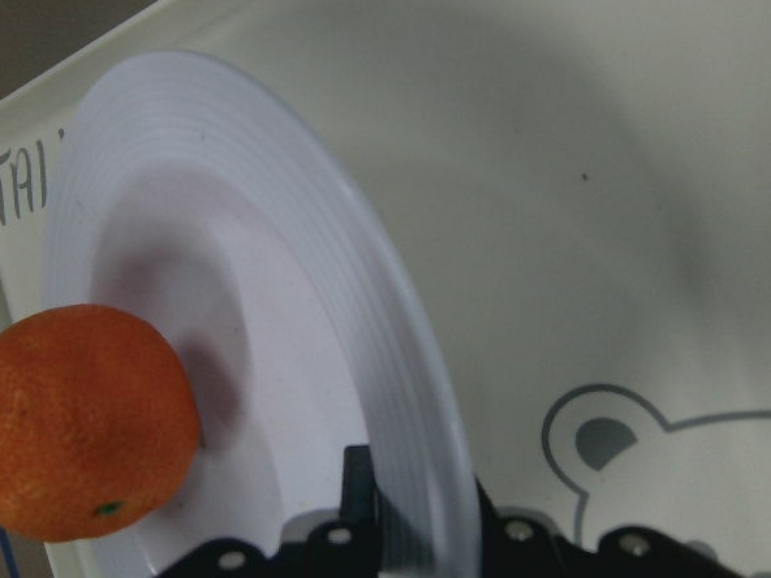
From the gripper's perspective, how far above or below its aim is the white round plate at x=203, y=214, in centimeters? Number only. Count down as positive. -7.1
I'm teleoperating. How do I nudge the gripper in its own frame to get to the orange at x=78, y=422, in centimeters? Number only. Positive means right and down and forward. [-8.7, -1.6, +0.2]
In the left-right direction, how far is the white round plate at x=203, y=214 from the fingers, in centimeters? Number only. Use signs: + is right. -5.6
